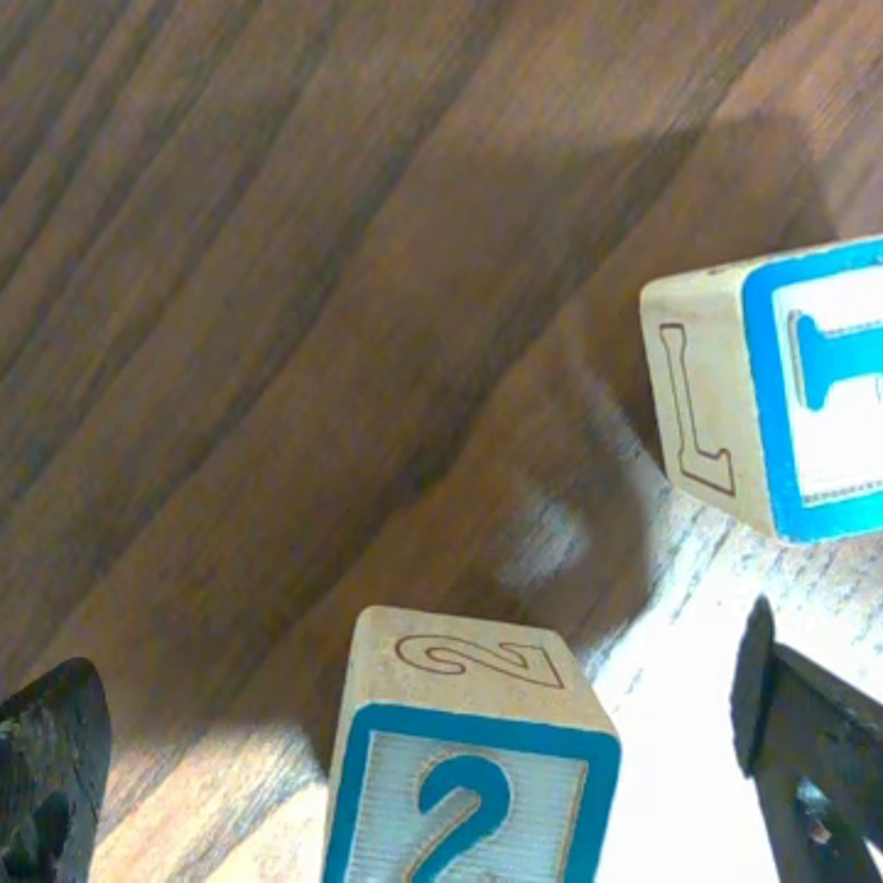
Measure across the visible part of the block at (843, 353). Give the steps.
True span ≈ 2.9 cm
Edge pixels: (824, 245), (875, 527)
Apparent span = √((875 − 824)² + (527 − 245)²) = 287 px
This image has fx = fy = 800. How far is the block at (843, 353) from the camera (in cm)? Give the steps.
Distance from the camera = focal length × true span / apparent span = 800 × 2.9 / 287 = 8.1 cm
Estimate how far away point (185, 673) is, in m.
0.112
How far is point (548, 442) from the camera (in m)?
0.111
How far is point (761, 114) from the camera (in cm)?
10.7
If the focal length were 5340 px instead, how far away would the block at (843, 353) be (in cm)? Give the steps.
Distance from the camera = focal length × true span / apparent span = 5340 × 2.9 / 287 = 54.0 cm
